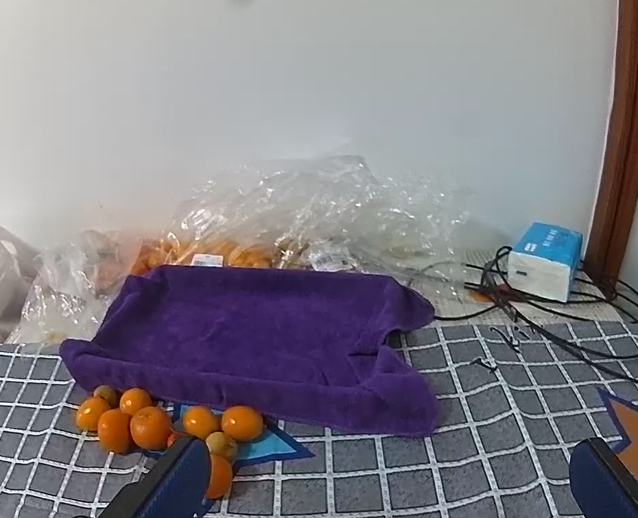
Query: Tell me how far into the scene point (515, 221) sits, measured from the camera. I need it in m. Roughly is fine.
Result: 0.65 m
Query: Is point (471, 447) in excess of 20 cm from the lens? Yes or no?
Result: yes
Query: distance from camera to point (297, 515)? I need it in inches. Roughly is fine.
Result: 11 in
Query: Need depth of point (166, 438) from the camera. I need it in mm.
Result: 332 mm
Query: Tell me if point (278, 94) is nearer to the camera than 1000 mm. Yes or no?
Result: yes
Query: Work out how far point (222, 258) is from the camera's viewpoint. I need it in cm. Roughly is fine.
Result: 59 cm
